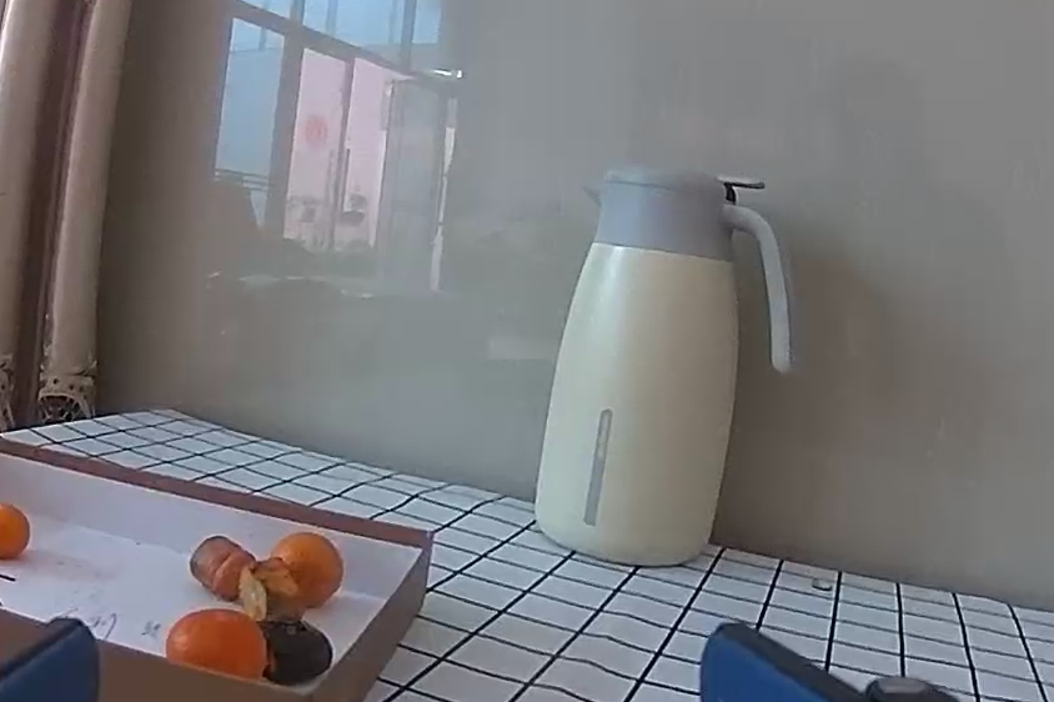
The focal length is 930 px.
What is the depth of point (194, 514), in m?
0.55
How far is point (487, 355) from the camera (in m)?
0.80
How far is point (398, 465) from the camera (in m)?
0.85
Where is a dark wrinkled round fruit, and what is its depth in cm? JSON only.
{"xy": [297, 650], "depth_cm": 40.9}
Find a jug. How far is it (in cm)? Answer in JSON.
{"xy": [637, 430], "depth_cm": 61.8}
